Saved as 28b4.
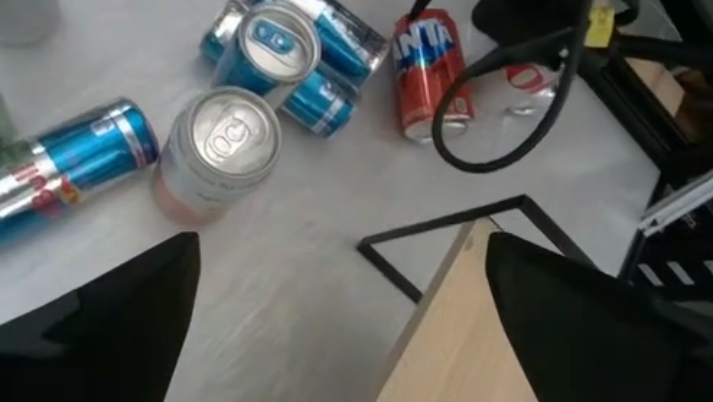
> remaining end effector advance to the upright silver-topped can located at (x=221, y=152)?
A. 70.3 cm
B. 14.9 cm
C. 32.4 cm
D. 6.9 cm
B
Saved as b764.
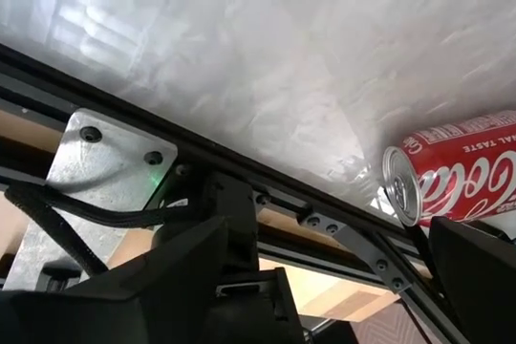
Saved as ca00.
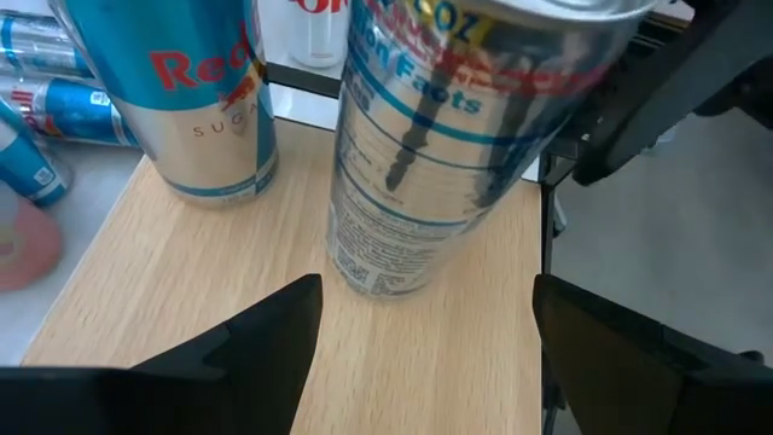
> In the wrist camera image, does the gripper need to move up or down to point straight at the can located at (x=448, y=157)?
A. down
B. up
B
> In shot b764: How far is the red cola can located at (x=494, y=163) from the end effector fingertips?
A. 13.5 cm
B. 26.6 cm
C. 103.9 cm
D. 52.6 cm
A
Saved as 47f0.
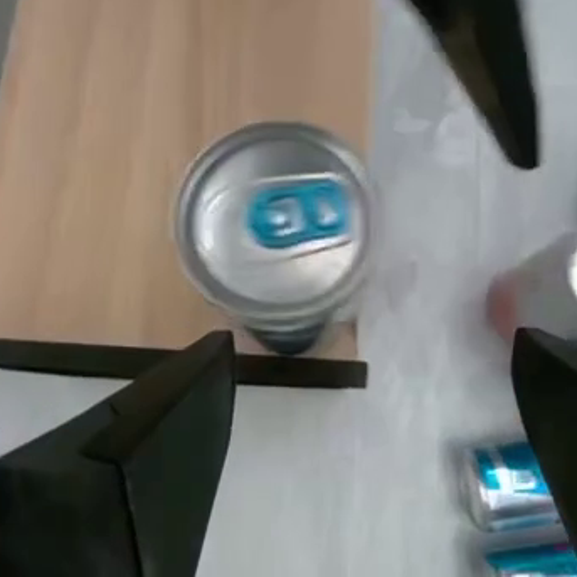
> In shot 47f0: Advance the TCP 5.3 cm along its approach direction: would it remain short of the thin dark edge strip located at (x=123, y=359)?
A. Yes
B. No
A
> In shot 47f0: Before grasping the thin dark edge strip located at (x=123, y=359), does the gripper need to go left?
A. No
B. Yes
B
